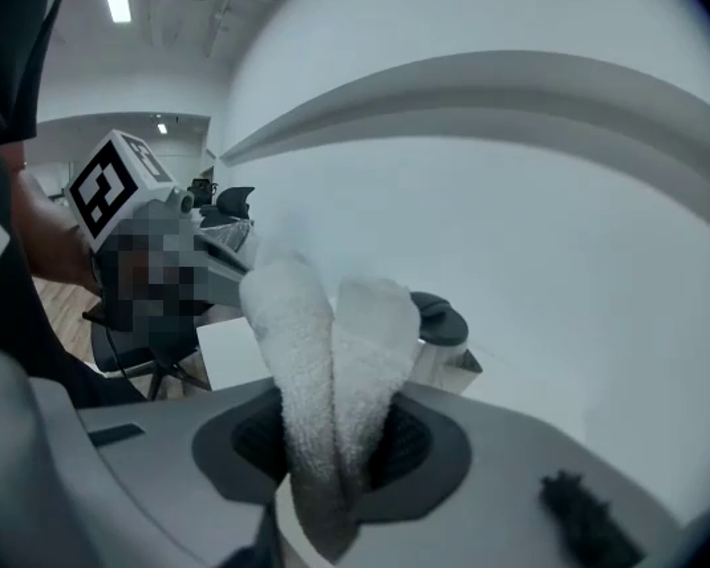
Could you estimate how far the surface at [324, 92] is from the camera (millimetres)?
Somewhere near 563 mm.
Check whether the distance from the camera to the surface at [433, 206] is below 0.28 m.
No.
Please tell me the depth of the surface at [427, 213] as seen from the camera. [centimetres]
Its depth is about 57.4 cm.
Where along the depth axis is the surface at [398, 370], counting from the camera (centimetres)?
7.5 cm.
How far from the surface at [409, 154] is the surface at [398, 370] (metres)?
About 0.687 m, straight-line.
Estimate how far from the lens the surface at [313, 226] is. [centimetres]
Its depth is about 101.5 cm.
